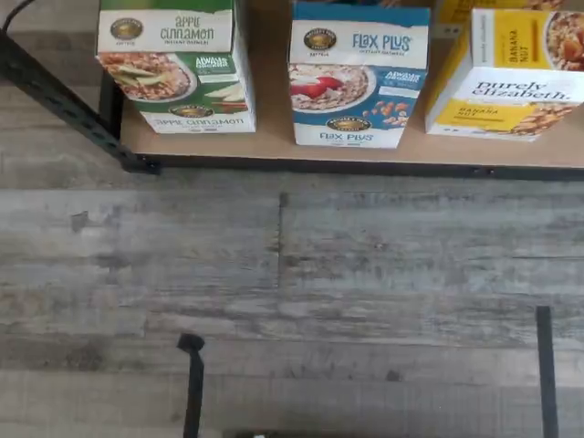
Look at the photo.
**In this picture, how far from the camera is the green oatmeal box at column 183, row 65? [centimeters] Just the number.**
51.0

